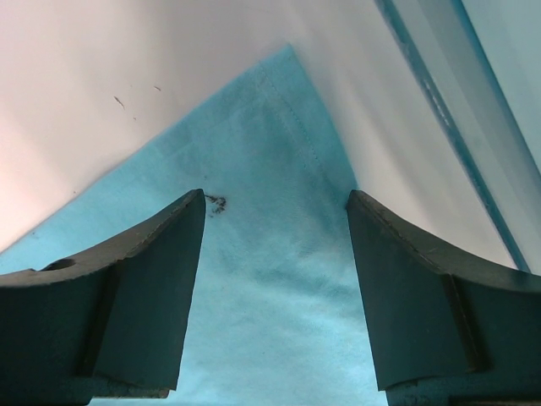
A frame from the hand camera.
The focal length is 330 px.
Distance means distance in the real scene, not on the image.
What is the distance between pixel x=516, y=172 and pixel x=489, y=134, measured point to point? approx 0.9 inches
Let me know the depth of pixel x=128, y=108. I'd estimate 5.8 inches.
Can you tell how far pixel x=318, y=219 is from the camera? 6.2 inches from the camera.
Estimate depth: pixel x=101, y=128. The camera is 6.0 inches from pixel x=101, y=128.
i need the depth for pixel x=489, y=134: 5.4 inches from the camera.
